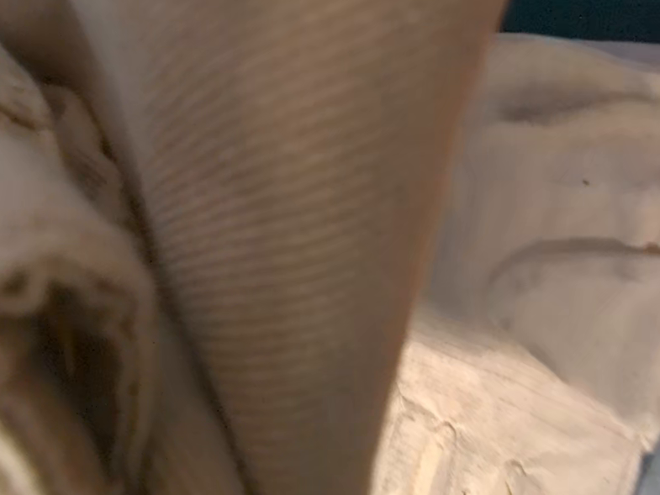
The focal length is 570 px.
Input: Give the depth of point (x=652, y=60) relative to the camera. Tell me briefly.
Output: Somewhere near 22.6 cm.
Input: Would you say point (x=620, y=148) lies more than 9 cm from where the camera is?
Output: Yes
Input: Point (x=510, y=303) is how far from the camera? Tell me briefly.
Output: It's about 26.2 cm away.
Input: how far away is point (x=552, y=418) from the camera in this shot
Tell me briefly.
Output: Looks like 25.2 cm.
